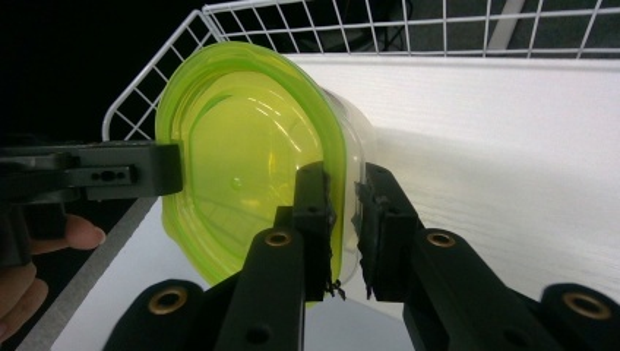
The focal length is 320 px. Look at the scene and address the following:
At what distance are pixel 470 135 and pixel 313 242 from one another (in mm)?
163

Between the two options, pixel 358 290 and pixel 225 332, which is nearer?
pixel 225 332

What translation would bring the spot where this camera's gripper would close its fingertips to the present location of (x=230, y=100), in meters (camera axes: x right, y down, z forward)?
(-0.041, -0.037, 0.015)

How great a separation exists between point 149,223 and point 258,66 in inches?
19.57

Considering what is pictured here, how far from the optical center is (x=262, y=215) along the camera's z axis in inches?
5.68

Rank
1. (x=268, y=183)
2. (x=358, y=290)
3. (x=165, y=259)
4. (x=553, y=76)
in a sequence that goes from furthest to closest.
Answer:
1. (x=165, y=259)
2. (x=358, y=290)
3. (x=553, y=76)
4. (x=268, y=183)

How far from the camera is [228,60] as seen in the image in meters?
0.114

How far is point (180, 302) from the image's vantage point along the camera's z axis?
2.17 inches

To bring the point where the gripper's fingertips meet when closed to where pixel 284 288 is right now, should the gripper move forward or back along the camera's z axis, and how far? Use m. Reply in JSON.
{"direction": "back", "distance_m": 0.057}

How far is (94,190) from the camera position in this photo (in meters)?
0.139

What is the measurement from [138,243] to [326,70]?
42.2 centimetres

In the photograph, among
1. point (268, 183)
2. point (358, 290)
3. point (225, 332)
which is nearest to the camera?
point (225, 332)

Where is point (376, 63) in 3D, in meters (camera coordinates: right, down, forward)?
(0.053, -0.088, 0.250)

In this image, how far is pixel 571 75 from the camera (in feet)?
0.601

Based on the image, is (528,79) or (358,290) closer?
(528,79)

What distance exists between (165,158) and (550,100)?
21.0 centimetres

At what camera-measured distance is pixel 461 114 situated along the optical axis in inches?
8.04

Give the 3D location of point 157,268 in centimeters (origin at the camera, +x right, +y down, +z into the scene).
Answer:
(-22.4, 13.7, 46.6)

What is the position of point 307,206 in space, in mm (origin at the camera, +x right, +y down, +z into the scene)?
(0, 8, 80)

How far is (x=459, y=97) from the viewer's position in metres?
0.208

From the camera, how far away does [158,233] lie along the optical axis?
1.649ft

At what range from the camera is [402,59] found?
0.236 meters

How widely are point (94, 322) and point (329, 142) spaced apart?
52.2 cm

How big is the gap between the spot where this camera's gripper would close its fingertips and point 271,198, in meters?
0.036

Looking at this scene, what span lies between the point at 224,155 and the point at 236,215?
3.0cm

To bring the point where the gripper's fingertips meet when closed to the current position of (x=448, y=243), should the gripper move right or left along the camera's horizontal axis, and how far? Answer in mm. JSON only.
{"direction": "right", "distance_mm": 22}

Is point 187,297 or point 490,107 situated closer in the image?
point 187,297
